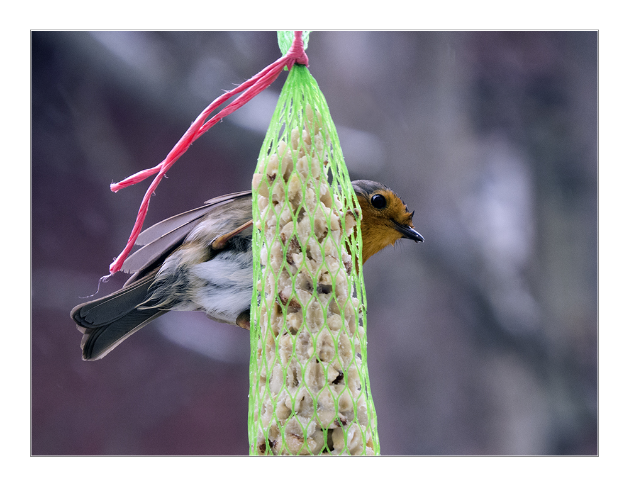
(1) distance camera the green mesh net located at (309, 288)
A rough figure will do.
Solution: Approximately 28 cm.
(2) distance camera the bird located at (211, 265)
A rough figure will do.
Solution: Approximately 32 cm.
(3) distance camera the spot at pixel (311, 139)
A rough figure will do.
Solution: Approximately 28 cm.
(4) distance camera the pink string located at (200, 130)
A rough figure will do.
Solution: Approximately 28 cm.
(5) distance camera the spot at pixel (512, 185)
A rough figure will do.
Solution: Approximately 47 cm.
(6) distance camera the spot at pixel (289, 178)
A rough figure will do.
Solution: Approximately 28 cm.
